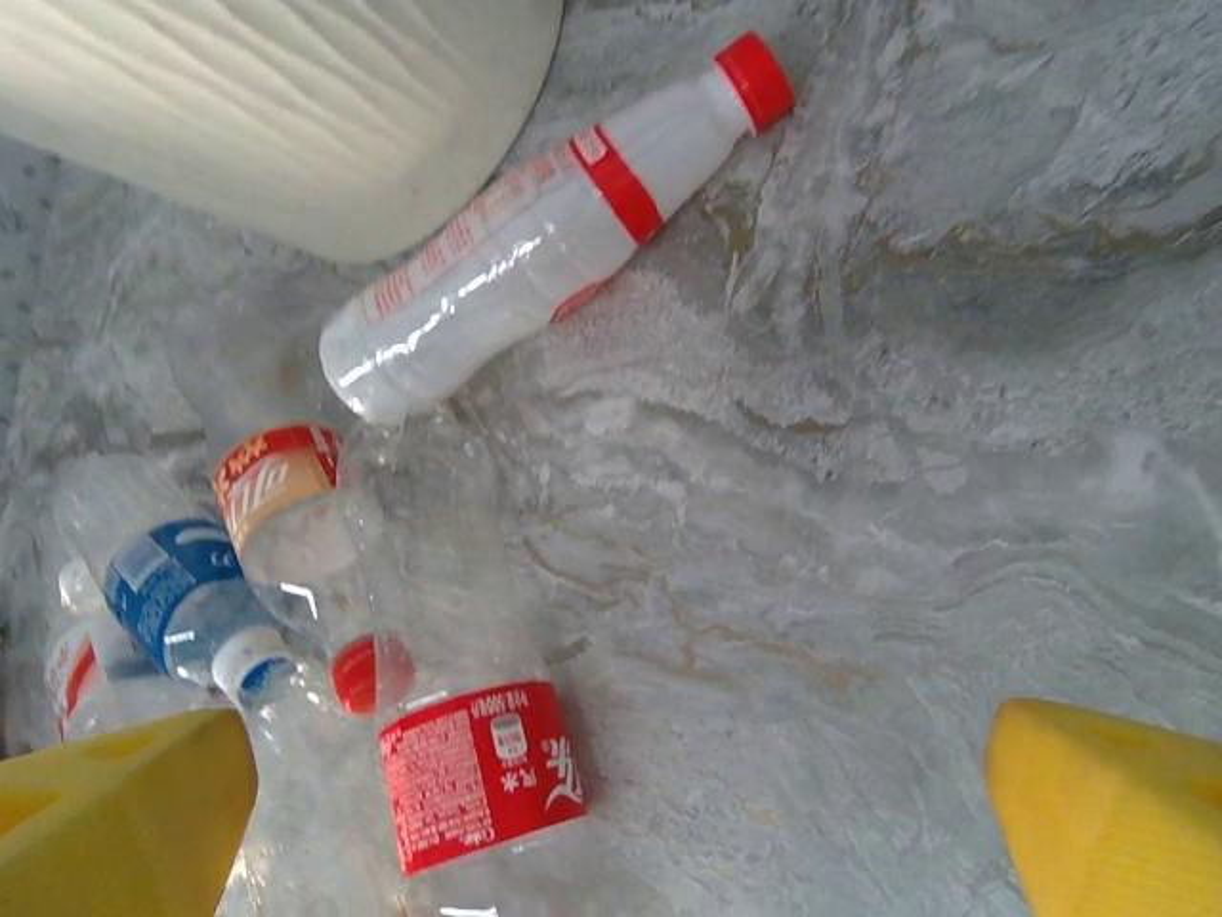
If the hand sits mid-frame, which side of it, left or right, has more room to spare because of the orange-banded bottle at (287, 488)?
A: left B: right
B
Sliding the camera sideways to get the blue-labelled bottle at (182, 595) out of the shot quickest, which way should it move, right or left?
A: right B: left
A
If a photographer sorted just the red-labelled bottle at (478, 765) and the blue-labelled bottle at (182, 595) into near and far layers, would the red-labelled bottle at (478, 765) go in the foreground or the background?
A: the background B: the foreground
B
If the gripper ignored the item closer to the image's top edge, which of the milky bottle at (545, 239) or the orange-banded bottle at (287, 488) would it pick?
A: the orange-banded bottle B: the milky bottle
A
